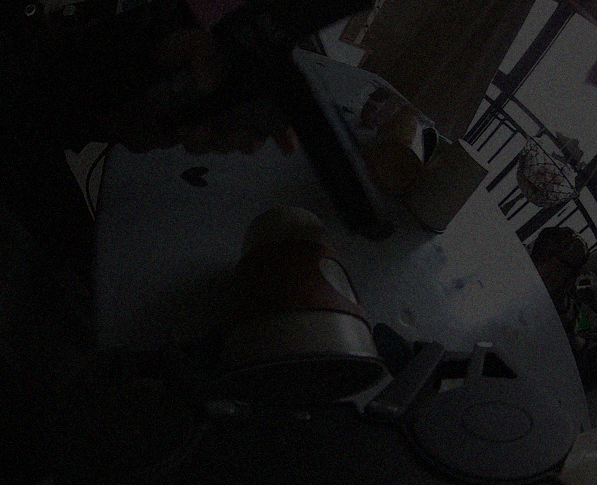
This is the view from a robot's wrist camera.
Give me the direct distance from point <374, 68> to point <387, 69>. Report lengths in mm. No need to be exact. 131
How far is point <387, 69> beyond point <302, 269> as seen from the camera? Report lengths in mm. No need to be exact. 1915
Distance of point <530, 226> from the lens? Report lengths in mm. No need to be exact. 1481
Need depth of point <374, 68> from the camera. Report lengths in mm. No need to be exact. 2006
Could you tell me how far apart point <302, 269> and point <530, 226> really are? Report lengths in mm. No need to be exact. 2125
